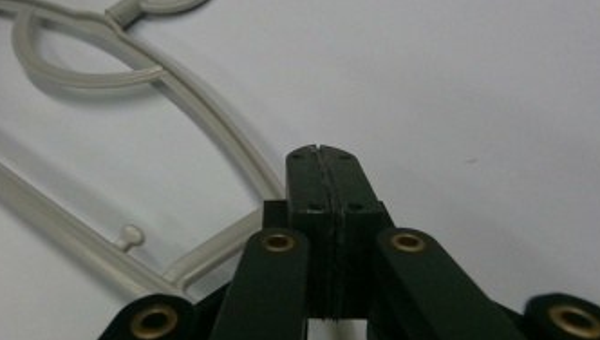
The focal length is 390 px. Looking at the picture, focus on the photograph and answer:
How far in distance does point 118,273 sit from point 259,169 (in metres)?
0.071

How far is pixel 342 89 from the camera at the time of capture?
7.84 inches

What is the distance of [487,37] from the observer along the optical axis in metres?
0.212

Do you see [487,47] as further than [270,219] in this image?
Yes

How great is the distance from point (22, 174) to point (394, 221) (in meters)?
0.174

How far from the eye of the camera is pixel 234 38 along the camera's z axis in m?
0.222

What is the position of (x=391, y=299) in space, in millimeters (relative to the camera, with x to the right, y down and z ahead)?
(15, 22, 68)

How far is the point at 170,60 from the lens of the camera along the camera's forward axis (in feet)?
0.710

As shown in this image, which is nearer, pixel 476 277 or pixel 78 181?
pixel 476 277

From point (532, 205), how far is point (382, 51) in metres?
0.104

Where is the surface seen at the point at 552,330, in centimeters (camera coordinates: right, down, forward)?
(3.6, 2.3, 5.8)

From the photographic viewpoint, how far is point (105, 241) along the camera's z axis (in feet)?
0.537

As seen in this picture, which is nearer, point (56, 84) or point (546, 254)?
point (546, 254)

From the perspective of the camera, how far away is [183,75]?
0.207m

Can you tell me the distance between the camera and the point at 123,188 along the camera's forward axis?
0.579 feet

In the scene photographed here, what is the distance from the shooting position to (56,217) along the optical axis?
0.559 feet

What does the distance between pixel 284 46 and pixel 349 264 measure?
16.3cm
